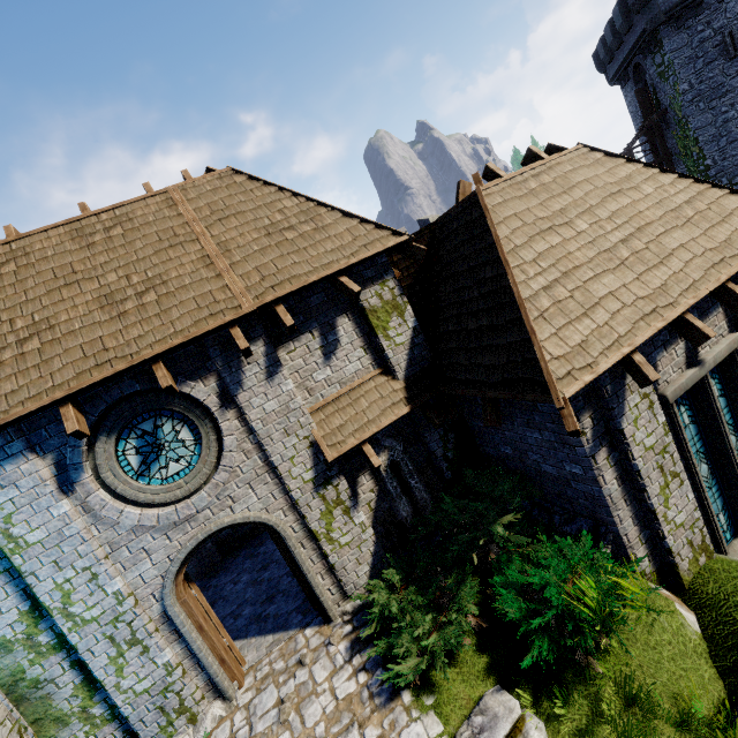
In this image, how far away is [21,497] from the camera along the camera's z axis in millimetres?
5465

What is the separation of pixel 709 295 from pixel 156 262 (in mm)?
9784

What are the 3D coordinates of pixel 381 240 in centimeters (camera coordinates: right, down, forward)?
(24, -254, 728)

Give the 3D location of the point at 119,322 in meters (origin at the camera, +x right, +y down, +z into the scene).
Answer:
(-4.10, -0.77, 6.06)

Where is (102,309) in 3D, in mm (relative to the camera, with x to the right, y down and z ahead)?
(-4459, -992, 6164)

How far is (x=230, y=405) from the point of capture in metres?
6.58

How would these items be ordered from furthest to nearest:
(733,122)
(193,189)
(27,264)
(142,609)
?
(733,122), (193,189), (27,264), (142,609)

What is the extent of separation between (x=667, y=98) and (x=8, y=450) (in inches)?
1493

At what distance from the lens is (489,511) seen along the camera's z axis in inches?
253

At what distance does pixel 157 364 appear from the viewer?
19.1 feet

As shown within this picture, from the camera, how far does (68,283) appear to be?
6398 millimetres

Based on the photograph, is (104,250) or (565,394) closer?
(565,394)

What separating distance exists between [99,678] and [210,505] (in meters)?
2.93

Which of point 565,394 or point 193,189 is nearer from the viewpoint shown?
point 565,394

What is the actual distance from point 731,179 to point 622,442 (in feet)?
99.1

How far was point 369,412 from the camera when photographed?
23.8 ft

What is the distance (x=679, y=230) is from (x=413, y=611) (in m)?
8.02

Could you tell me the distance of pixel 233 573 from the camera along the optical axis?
10.6 metres

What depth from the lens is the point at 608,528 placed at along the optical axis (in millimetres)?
6016

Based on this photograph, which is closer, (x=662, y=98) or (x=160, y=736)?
(x=160, y=736)

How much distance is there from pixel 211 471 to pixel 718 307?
9.71m

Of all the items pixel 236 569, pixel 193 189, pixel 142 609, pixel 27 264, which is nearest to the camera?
pixel 142 609

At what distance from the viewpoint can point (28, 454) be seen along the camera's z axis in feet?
18.0
